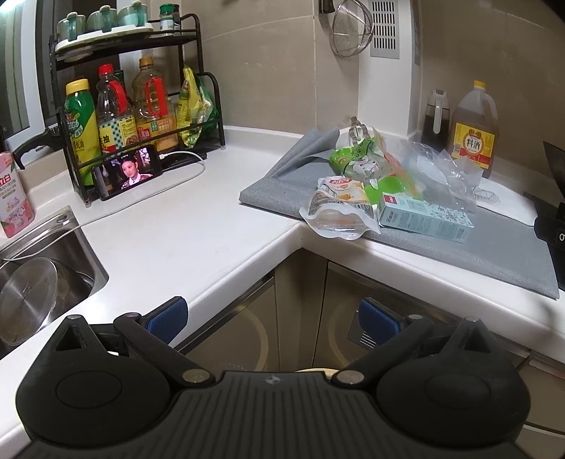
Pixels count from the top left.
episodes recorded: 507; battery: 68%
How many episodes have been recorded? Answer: 507 episodes
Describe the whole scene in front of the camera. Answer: A black two-jaw gripper with blue parts is held over the corner of a white kitchen counter. On the left are a sink and a black rack holding bottles, with a lit phone screen propped against it. On the right, a grey mat holds plastic packets and a light teal box, with a large yellow-labelled jug of liquid behind them.
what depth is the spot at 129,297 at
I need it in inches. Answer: I'd say 10.4 in.
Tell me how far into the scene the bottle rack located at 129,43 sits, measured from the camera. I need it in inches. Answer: It's 17.6 in away.
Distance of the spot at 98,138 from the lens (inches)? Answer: Depth: 18.6 in.
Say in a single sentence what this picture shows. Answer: A robot gripper is in front of an L-shaped white kitchen counter with a sink, a rack of bottles, and a pile of packages on a grey mat.
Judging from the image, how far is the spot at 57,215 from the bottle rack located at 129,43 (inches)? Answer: Looks like 17.6 in.
